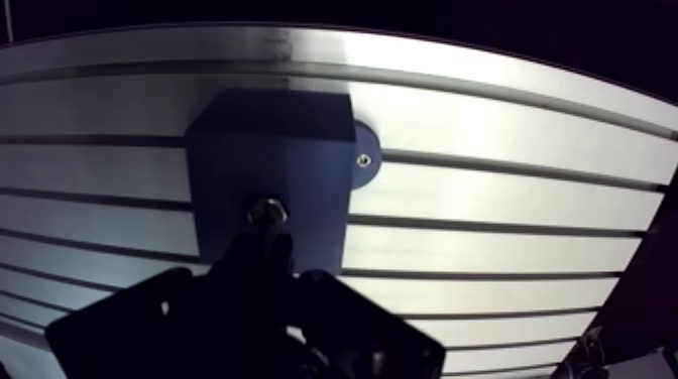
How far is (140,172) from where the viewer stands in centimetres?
24.3

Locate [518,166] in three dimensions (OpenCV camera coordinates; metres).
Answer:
(0.128, -0.023, 0.249)

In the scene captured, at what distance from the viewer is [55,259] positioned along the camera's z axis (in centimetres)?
29.1

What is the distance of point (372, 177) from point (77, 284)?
0.299m

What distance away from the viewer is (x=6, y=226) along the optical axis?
27.0cm

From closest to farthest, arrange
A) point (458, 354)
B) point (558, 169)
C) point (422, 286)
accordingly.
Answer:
point (558, 169) → point (422, 286) → point (458, 354)

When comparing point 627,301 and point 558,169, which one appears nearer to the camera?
point 558,169

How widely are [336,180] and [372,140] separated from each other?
6.5 cm

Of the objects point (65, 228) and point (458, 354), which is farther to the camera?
point (458, 354)

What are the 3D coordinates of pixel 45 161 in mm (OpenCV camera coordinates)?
(-223, -30, 236)

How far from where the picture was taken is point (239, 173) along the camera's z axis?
165 millimetres

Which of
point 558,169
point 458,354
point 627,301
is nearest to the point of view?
point 558,169

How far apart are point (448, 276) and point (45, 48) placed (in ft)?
1.137

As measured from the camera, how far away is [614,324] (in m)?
1.859

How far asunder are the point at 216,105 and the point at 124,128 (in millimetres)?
88

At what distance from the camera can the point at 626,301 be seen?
5.797 ft

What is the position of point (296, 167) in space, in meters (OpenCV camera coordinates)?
(-0.017, -0.014, 0.164)

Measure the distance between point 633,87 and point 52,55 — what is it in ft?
1.335

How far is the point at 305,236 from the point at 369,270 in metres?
0.127

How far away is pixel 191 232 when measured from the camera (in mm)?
271

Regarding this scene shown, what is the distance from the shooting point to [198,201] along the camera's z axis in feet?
0.565

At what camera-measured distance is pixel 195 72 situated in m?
0.209

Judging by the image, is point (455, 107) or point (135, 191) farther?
point (135, 191)
